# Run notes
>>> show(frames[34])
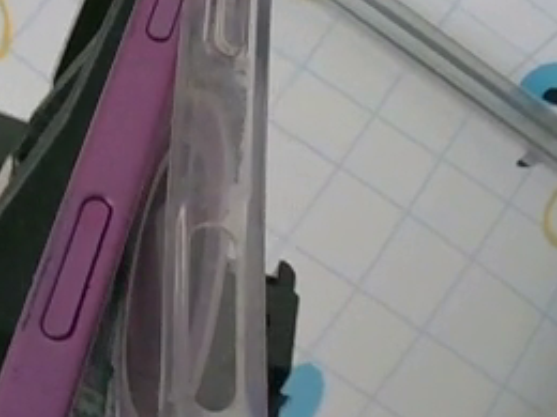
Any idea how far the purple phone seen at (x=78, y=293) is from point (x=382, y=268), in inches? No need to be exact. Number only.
30
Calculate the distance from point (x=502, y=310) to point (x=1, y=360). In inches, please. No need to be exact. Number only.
29
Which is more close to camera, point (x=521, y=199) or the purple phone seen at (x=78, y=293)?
purple phone seen at (x=78, y=293)
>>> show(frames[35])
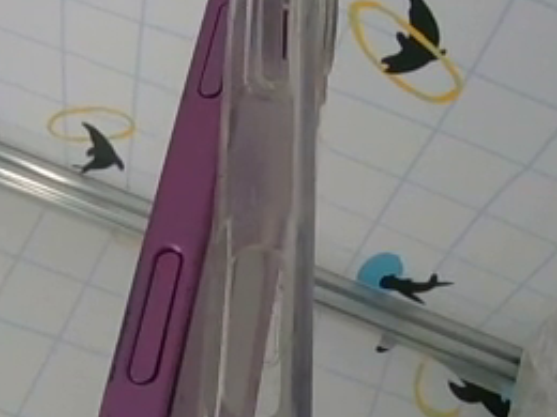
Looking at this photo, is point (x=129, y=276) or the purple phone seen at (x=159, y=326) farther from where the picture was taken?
point (x=129, y=276)
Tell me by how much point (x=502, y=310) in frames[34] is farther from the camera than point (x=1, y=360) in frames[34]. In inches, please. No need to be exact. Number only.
26
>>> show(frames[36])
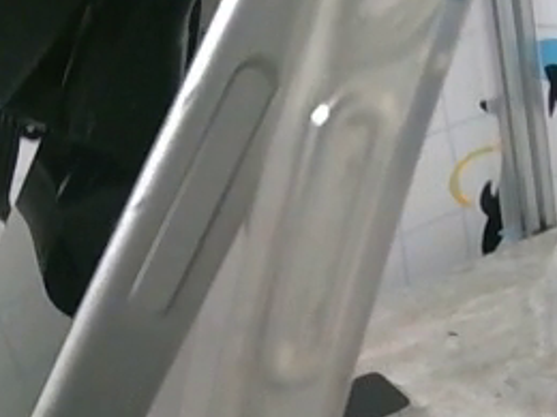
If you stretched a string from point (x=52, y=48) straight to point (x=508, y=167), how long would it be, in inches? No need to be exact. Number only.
32
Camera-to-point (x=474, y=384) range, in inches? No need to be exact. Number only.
25
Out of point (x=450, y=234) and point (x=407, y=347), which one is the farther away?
point (x=450, y=234)
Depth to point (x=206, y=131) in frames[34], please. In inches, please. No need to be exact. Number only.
4
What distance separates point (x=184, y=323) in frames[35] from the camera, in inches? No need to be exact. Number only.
4
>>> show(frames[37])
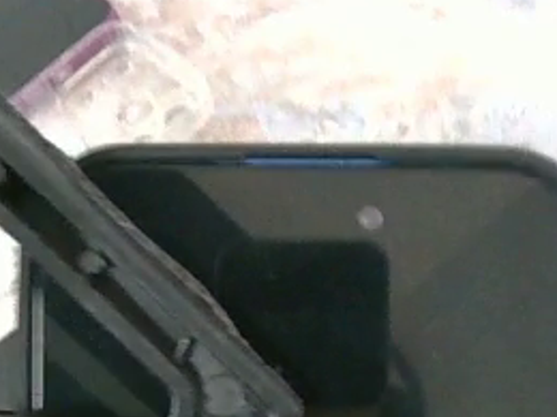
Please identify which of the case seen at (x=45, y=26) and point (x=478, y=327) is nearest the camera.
point (x=478, y=327)
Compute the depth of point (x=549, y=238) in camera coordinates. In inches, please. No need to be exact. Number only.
4
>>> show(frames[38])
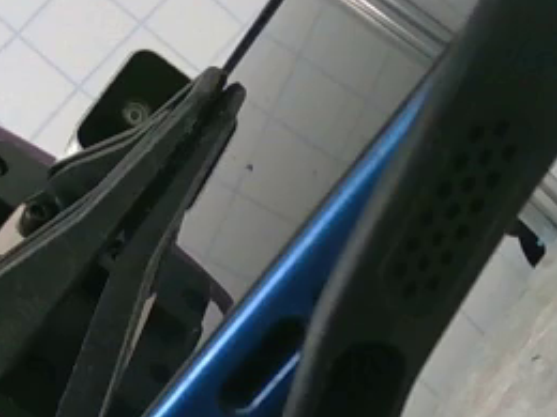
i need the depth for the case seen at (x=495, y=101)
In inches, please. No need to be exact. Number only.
2
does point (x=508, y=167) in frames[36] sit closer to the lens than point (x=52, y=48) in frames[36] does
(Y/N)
N
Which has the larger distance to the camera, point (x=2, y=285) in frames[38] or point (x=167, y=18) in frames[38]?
point (x=167, y=18) in frames[38]
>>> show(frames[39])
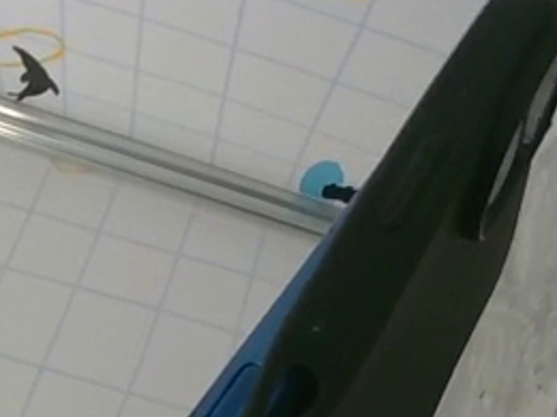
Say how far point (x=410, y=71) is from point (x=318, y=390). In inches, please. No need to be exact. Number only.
26
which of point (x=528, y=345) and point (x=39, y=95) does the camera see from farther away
point (x=39, y=95)
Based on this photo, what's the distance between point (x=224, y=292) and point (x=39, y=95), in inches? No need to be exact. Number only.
11
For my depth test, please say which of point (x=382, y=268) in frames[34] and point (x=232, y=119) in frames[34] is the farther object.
point (x=382, y=268) in frames[34]
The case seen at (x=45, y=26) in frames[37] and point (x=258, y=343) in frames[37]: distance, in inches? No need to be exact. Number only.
12
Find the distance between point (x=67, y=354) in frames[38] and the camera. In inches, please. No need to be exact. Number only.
7
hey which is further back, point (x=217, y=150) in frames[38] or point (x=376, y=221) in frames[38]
point (x=217, y=150) in frames[38]
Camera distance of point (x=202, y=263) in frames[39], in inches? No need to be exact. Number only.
35
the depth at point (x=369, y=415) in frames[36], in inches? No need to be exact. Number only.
24
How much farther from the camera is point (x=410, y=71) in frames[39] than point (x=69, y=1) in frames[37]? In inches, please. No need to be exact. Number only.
14
